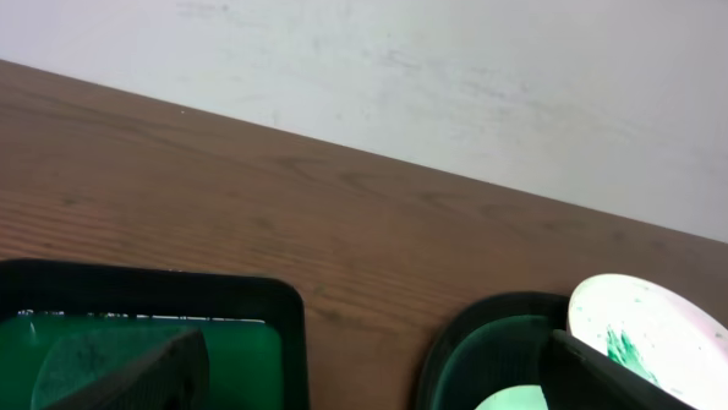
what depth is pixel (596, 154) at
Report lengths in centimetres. About 64.2cm
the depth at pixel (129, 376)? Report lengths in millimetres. About 69mm
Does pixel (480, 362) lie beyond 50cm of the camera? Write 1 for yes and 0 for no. 0
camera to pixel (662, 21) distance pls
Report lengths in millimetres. About 540mm
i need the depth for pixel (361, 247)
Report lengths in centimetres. About 40.7cm
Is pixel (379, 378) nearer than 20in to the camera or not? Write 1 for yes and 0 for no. 1
